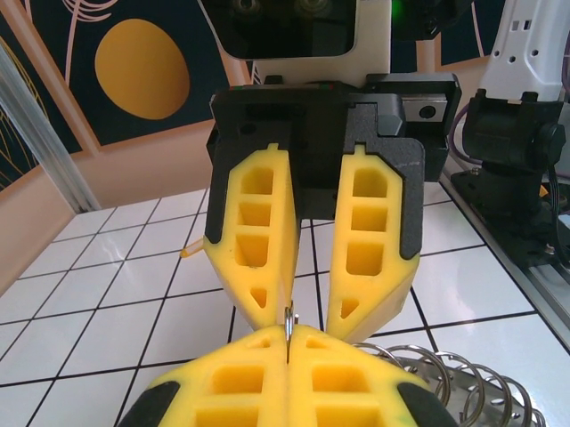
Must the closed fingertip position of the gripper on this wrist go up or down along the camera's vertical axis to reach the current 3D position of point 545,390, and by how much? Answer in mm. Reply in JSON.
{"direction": "down", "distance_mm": 99}

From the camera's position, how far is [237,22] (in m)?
0.11

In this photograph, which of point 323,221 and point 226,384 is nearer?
point 226,384

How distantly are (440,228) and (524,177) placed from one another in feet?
0.35

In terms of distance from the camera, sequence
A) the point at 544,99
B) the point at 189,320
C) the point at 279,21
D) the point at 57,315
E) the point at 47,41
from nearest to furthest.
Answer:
the point at 279,21 → the point at 544,99 → the point at 189,320 → the point at 57,315 → the point at 47,41

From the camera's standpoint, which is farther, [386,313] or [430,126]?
[430,126]

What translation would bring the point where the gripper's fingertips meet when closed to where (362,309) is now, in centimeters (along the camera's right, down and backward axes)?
(2.1, -0.8, -0.6)

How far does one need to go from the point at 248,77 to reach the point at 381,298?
64.1 cm

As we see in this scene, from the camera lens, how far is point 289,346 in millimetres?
78

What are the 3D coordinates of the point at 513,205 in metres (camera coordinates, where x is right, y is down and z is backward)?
(0.270, -0.011, -0.409)

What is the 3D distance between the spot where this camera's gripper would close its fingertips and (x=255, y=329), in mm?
17

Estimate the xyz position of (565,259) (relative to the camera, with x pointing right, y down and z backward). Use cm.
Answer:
(28.5, 4.4, -35.2)

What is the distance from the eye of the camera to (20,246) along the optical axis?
645 mm

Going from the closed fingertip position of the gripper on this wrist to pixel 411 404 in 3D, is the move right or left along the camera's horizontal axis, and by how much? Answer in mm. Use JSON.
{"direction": "right", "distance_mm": 20}

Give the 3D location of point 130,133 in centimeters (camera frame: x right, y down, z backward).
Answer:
(-31.8, -17.0, -73.0)

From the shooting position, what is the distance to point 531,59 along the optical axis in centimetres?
32.9

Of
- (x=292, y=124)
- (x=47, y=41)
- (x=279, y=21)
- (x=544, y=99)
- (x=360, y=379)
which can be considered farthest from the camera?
(x=47, y=41)

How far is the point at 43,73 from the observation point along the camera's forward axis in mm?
669

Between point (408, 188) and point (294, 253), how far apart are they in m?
0.05

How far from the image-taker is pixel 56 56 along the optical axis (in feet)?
2.15

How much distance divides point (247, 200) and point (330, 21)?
0.06 metres

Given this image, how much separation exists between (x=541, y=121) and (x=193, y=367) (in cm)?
39.7

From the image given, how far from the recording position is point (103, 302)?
47.8 centimetres

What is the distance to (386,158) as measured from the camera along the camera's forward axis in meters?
0.11

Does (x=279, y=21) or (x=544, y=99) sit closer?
(x=279, y=21)

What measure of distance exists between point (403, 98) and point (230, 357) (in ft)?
0.37

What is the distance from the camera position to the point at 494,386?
265 millimetres
